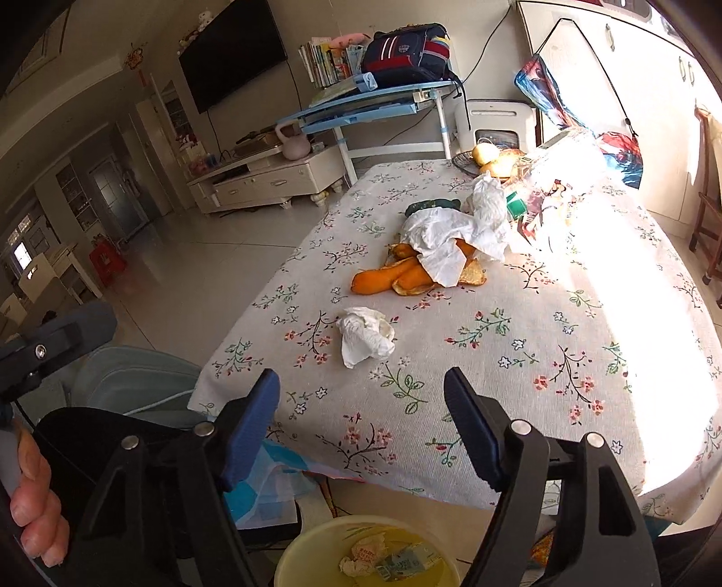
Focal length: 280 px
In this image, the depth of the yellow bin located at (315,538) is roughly 24.6 centimeters.
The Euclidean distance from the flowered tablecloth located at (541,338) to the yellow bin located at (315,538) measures 33.0 centimeters.
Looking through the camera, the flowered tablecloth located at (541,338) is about 16.7 centimeters away.
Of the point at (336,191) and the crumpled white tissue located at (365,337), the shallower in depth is the crumpled white tissue located at (365,337).
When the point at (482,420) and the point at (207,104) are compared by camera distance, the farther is the point at (207,104).
